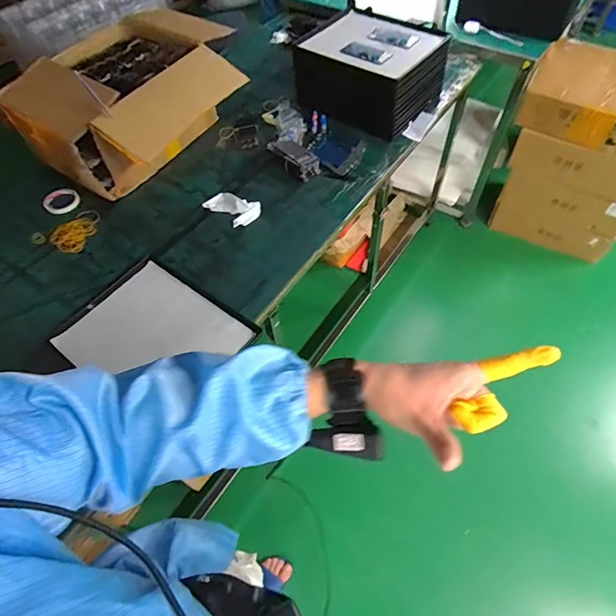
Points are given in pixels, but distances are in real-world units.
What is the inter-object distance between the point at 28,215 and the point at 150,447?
1067 mm

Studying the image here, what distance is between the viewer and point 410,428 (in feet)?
1.18

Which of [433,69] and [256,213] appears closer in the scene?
[256,213]

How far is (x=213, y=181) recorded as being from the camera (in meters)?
1.16

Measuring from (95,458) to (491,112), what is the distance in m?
1.83

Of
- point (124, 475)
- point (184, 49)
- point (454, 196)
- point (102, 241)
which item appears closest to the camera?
point (124, 475)

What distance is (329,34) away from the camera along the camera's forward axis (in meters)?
1.30

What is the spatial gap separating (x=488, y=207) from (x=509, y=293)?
16.05 inches

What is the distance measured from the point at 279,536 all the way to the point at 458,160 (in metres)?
1.67

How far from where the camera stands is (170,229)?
1.09m

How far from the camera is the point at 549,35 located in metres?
1.47

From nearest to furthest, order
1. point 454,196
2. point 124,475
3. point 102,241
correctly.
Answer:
1. point 124,475
2. point 102,241
3. point 454,196

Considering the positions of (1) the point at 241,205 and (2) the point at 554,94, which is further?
(2) the point at 554,94

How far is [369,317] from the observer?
201.7cm

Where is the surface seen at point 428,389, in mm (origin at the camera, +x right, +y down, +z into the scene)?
(106, 71, 369)

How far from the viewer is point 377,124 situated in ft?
4.12

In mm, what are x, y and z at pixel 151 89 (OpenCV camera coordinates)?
(-393, -551, 1054)

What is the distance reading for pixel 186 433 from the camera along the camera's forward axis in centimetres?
36.2

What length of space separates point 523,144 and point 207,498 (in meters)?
1.75

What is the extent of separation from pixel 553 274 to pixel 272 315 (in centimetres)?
149.3

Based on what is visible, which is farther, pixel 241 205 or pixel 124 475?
pixel 241 205

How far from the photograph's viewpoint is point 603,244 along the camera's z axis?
178.5cm

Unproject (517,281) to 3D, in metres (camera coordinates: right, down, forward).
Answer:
(0.972, -0.125, 1.946)
